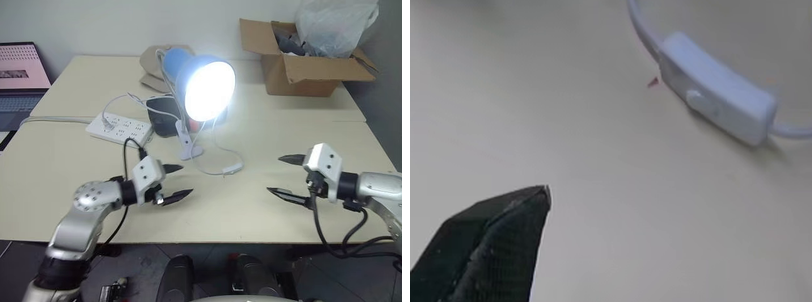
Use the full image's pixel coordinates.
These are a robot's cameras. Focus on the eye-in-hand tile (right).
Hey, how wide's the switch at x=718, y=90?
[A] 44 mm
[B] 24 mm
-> B
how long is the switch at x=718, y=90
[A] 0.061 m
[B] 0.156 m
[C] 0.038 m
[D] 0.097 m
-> A
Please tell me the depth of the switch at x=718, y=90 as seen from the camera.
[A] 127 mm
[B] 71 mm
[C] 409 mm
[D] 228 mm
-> D
